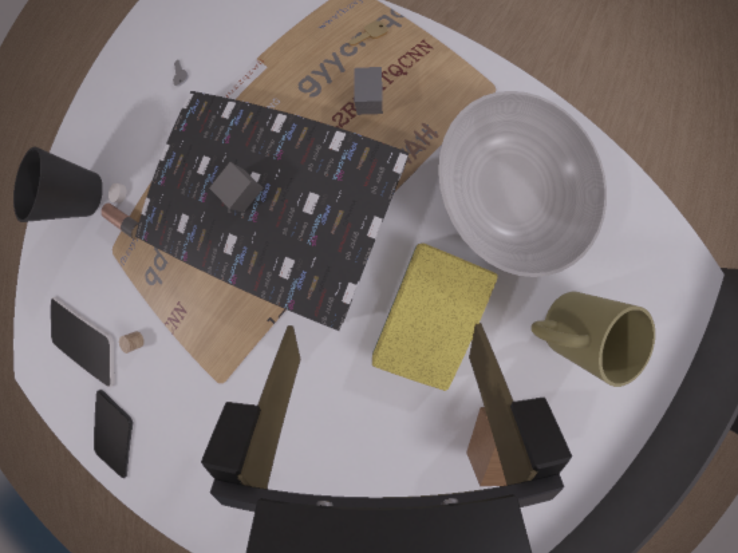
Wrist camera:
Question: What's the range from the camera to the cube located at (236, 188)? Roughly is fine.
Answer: Somewhere near 22 centimetres.

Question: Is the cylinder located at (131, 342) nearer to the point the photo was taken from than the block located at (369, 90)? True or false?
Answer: false

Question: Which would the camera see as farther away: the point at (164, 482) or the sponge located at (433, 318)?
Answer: The point at (164, 482).

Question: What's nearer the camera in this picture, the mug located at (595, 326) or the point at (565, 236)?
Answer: That would be the mug located at (595, 326).

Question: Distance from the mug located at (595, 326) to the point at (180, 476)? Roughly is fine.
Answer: Just about 50 centimetres.

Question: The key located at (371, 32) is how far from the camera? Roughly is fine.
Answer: The key located at (371, 32) sits about 25 centimetres away.

